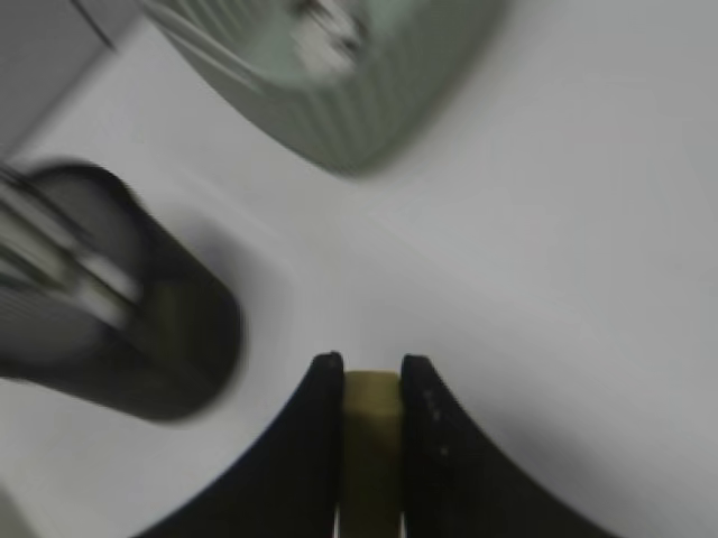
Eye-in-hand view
[INFO] closer to viewer the pale green basket seen at (346, 126) vs the small yellowish eraser seen at (370, 432): small yellowish eraser
[INFO] distance camera to pixel (79, 438) (cm): 27.4
[INFO] depth offset pixel (607, 334) relative to pixel (239, 520) (cm): 19.0
[INFO] pixel (164, 456) depth (from camera) (cm): 26.4
[INFO] range to pixel (186, 519) (cm): 6.4
[INFO] pixel (451, 313) depth (from camera) (cm): 26.8
[INFO] measured distance the small yellowish eraser seen at (370, 432) to the pale green basket seen at (346, 126) (cm): 18.2
